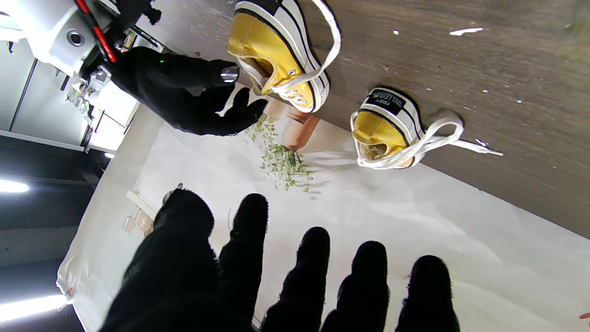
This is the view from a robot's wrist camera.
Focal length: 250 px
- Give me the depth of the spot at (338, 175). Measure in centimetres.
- About 63.0 cm
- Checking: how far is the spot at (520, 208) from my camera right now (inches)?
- About 18.9 in
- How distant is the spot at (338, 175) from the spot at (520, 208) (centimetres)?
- About 36.1 cm
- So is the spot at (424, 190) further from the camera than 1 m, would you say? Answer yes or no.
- No
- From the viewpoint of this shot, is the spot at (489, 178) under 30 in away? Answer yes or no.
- Yes
